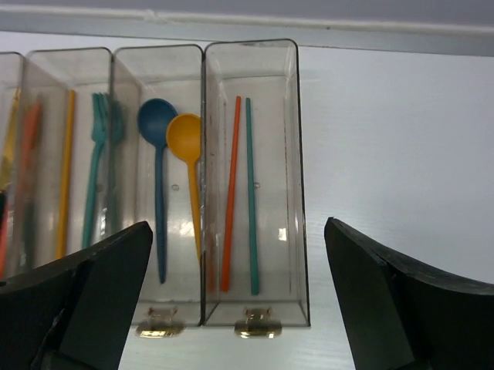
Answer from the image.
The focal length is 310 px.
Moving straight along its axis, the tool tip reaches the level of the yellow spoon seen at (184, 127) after 0.152 metres.
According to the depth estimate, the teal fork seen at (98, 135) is 0.306 metres from the camera.
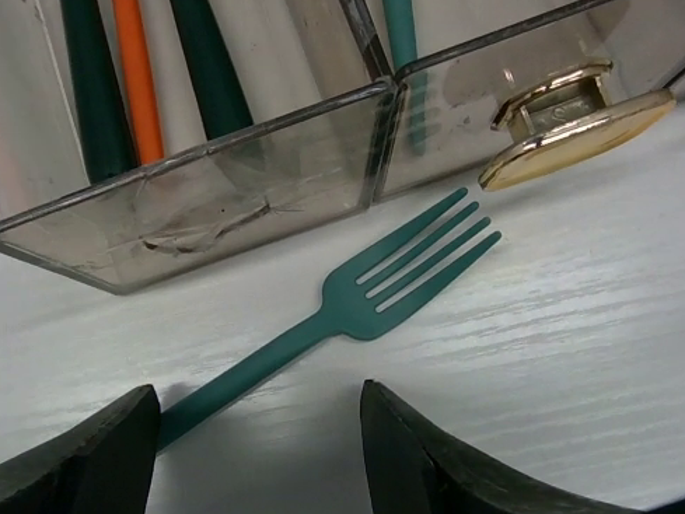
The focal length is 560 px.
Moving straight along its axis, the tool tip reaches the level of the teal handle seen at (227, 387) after 0.006 metres.
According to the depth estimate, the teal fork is 0.154 metres from the camera.
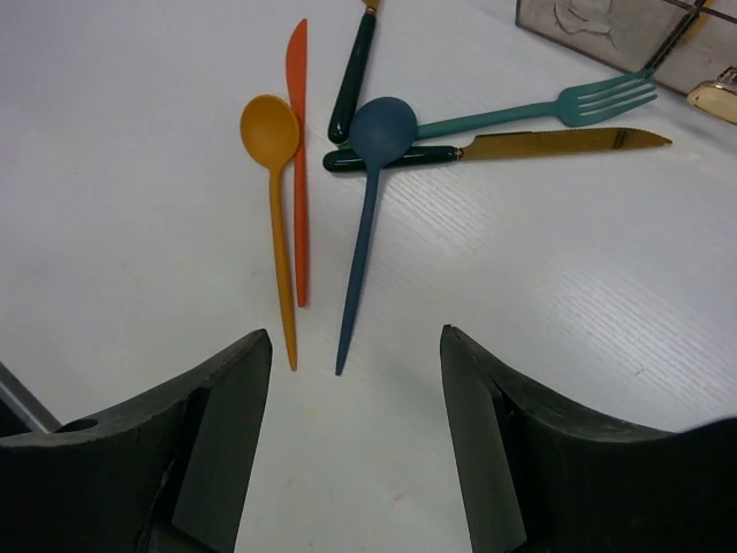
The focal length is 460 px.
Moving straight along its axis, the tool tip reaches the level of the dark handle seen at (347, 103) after 0.179 metres.
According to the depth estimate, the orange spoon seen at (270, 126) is 0.290 metres from the camera.
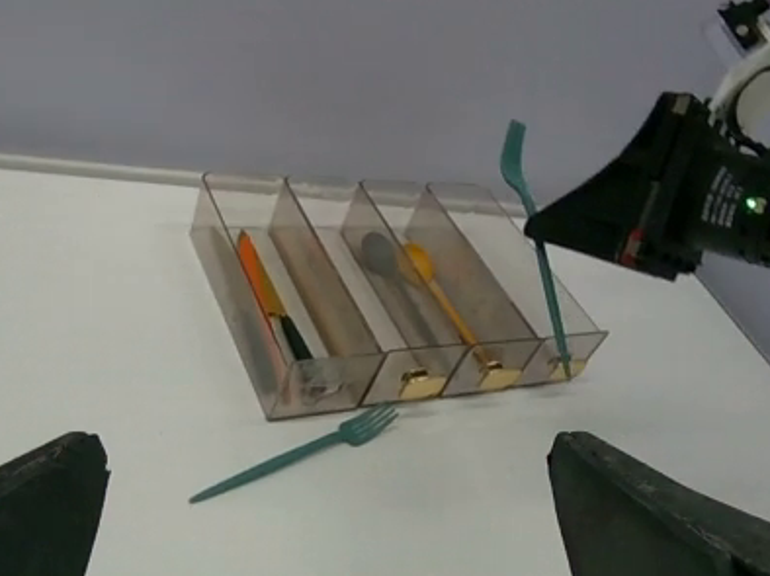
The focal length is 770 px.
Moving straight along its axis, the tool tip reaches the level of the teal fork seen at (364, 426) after 0.252 metres.
